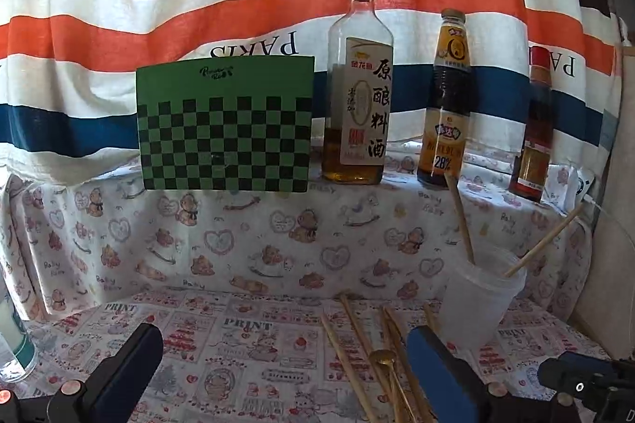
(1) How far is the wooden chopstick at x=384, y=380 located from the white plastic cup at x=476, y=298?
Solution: 12.7cm
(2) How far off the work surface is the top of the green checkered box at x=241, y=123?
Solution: 26.8cm
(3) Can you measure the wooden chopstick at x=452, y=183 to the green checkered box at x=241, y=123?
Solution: 19.2cm
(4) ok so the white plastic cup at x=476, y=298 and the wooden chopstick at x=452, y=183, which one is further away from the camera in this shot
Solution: The white plastic cup
